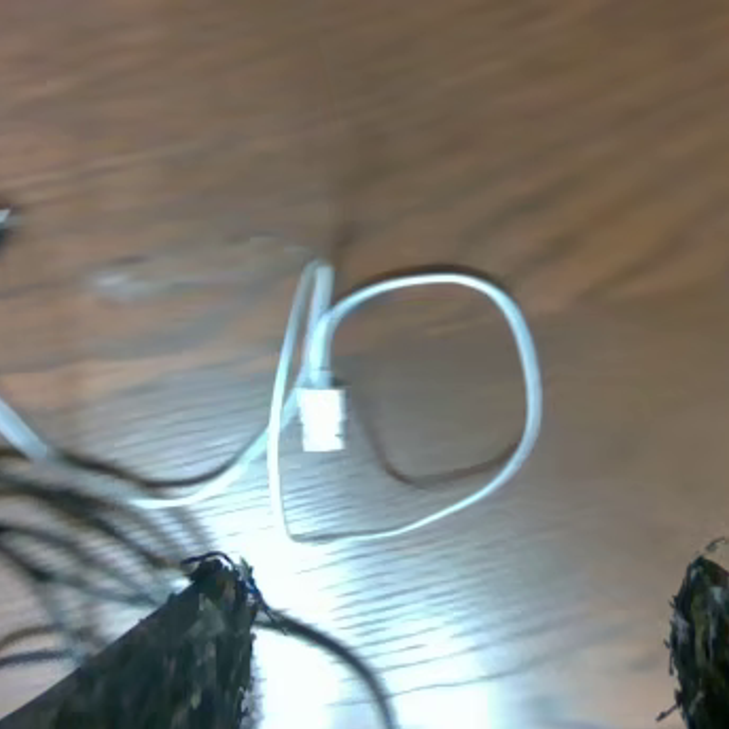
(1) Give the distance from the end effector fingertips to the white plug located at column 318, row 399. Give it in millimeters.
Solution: About 195 millimeters from the white plug located at column 318, row 399.
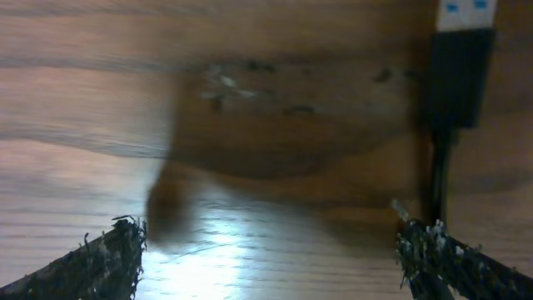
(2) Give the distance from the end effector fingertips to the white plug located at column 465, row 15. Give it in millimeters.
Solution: About 100 millimeters from the white plug located at column 465, row 15.
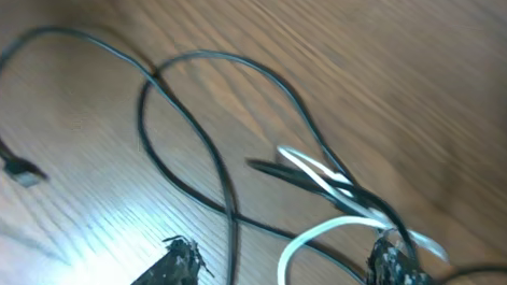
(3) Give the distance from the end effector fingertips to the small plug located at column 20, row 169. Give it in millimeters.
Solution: About 301 millimeters from the small plug located at column 20, row 169.
